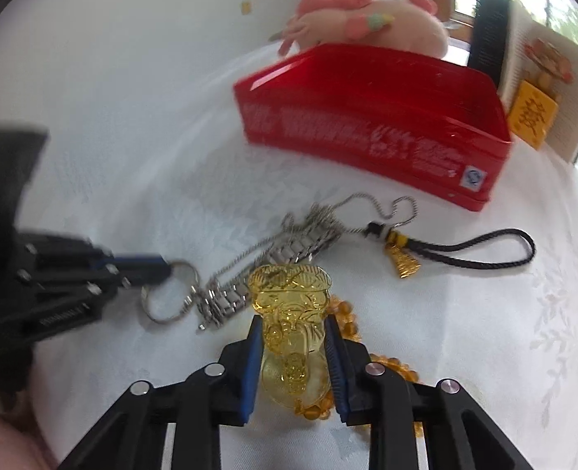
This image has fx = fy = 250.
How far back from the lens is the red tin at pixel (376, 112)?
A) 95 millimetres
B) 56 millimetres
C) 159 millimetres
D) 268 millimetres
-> C)
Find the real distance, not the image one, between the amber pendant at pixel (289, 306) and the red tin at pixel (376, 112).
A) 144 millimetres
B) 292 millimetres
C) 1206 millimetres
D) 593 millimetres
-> A)
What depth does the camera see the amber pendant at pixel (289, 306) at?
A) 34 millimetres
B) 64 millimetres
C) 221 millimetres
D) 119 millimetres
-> D)
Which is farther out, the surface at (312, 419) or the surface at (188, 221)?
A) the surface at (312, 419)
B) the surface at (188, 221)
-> B)
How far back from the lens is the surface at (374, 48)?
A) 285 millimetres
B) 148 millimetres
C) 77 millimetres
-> A)
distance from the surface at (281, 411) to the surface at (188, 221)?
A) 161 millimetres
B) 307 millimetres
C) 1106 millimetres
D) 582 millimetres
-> A)
